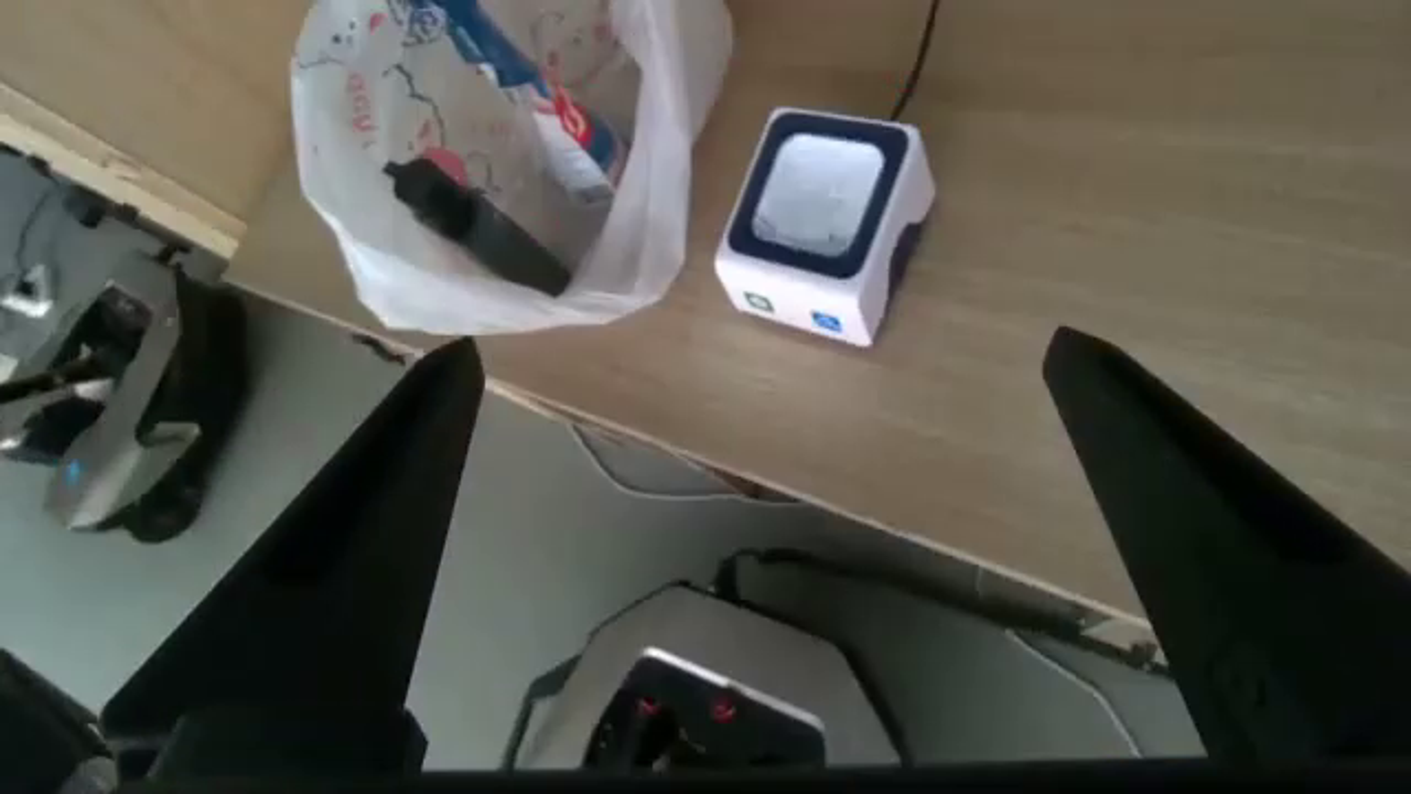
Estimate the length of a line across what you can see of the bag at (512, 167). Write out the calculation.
Real size ≈ 22.4 cm
Endpoints: (298, 167), (688, 167)
Apparent size = 688 - 298 = 390 px
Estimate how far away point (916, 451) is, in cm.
39.9
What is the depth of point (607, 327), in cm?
50.7
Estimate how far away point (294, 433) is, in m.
1.666
